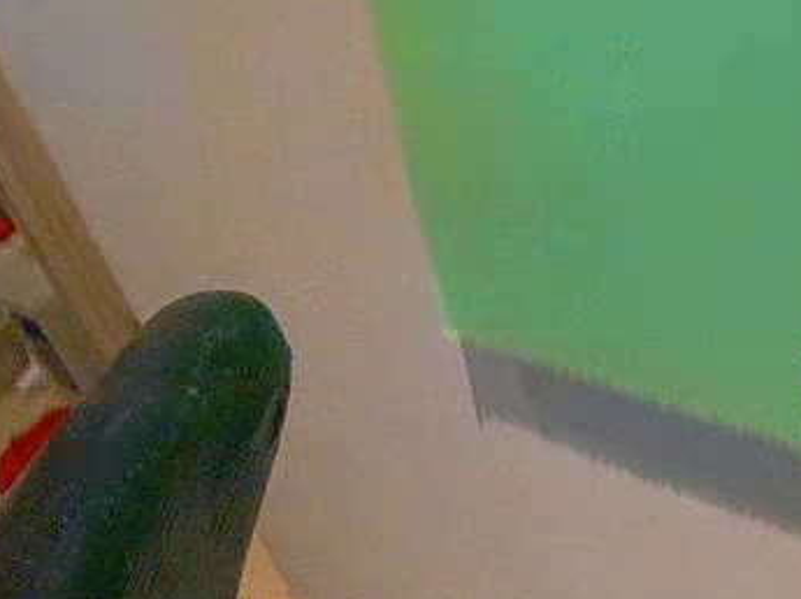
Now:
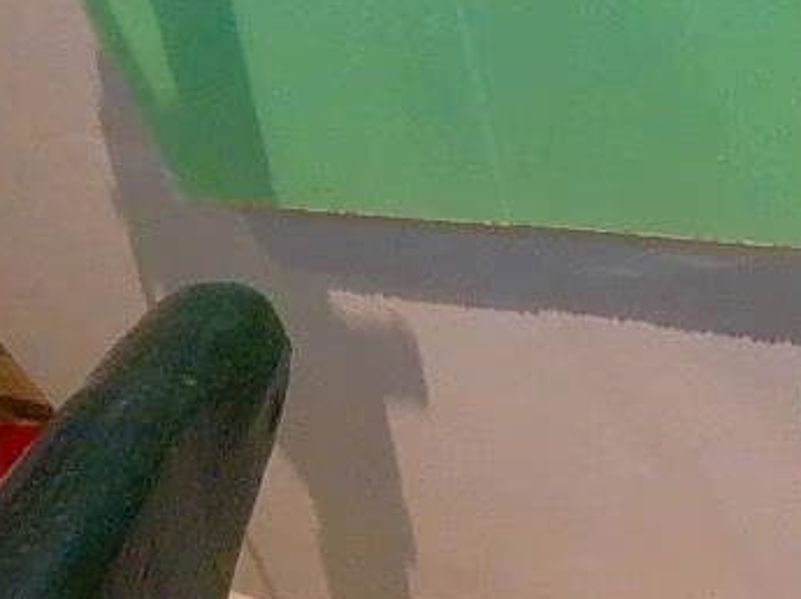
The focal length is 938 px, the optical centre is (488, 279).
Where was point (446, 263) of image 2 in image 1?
[752, 474]
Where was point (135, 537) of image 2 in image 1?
on the gripper
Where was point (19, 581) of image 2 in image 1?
on the gripper
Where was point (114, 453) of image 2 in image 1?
on the gripper
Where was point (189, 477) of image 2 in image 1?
on the gripper
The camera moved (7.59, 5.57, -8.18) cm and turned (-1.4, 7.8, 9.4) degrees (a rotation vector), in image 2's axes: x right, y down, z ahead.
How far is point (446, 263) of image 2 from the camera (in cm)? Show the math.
Match in image 1: (752, 474)
Lens distortion: small
With the camera's turn undone = (752, 474) rotated by (1.4, -7.8, -9.4) degrees = (643, 411)
Shift in x = 643 - 446 = 197 px
Pixels from centre = 643 - 488 = 155 px
Depth = (focal length * move right - pixels from centre * move ahead) / shift = (938 * 7.59 - 155 * (-8.18)) / 197 = (7119.42 - (-1267.9)) / 197 = 8387.32 / 197 = 42.6 cm
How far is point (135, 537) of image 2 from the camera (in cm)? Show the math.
Match in image 1: it moves with the camera, so can't triangulate
Depth by eye ~ 6.5 cm
